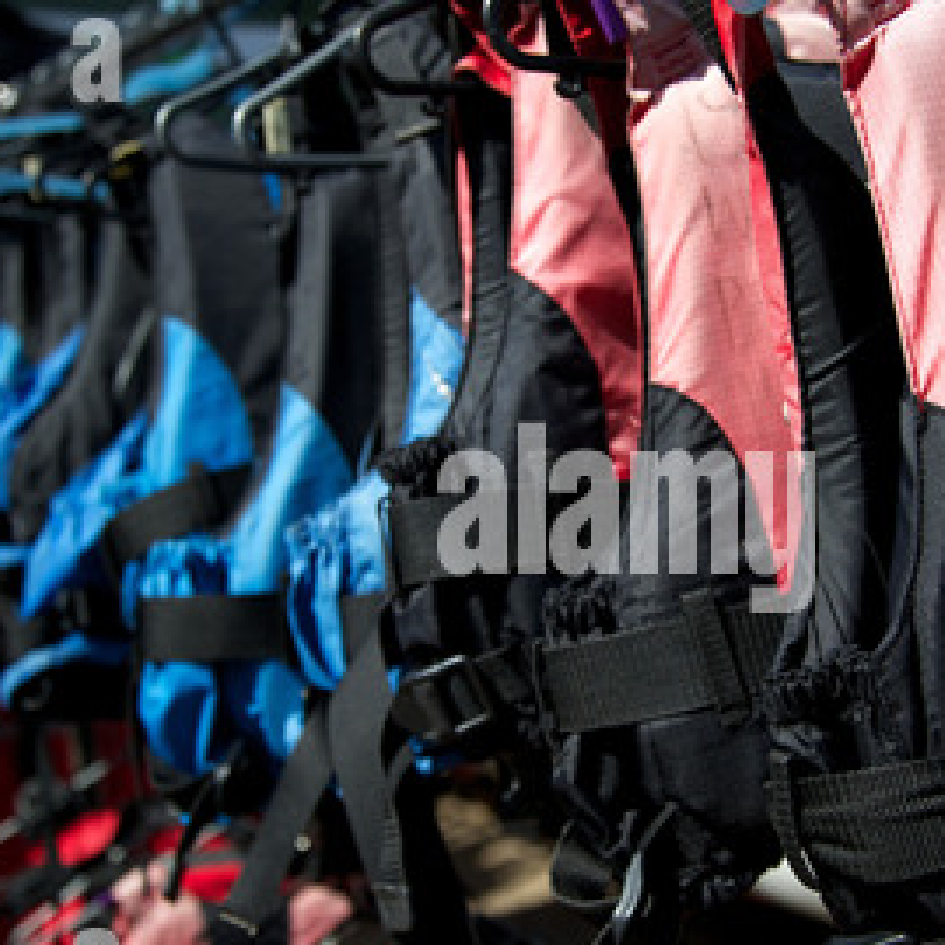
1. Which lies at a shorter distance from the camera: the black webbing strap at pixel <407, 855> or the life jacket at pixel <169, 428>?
The black webbing strap
